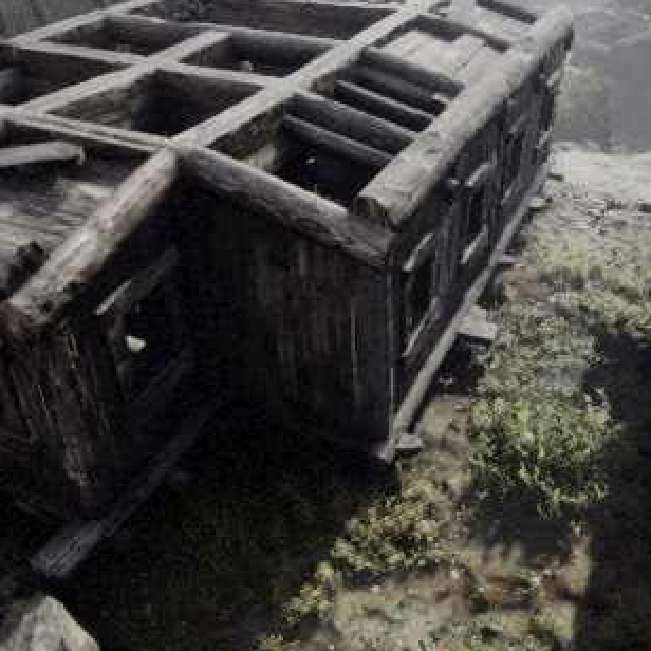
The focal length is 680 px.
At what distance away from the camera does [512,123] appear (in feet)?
35.6

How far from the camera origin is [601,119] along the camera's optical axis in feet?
83.8

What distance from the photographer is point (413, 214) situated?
23.3 feet

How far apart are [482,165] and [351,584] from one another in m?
5.89

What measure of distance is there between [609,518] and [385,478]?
269 cm

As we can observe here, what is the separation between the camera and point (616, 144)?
2849 centimetres

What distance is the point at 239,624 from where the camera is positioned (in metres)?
6.69

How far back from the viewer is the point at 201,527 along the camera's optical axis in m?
7.37

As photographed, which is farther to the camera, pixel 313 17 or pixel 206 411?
pixel 313 17

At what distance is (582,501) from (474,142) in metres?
4.82

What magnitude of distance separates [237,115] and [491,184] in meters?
4.28

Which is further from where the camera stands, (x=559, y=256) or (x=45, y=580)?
(x=559, y=256)

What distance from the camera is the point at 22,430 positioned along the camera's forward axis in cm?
677

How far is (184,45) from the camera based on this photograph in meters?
10.6

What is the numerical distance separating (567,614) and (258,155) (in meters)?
6.21

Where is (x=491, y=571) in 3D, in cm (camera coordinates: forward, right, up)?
(719, 185, -275)

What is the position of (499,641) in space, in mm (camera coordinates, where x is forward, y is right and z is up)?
(6299, 1720, -3119)

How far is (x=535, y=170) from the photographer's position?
1399 centimetres

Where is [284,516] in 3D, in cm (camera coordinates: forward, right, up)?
(739, -45, -217)

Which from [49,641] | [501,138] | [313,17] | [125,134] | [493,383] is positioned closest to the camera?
[49,641]

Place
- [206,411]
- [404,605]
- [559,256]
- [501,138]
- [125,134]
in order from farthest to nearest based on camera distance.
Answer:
[559,256], [501,138], [206,411], [125,134], [404,605]

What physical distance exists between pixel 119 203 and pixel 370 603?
4.74 metres

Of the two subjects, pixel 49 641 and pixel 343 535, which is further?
pixel 343 535
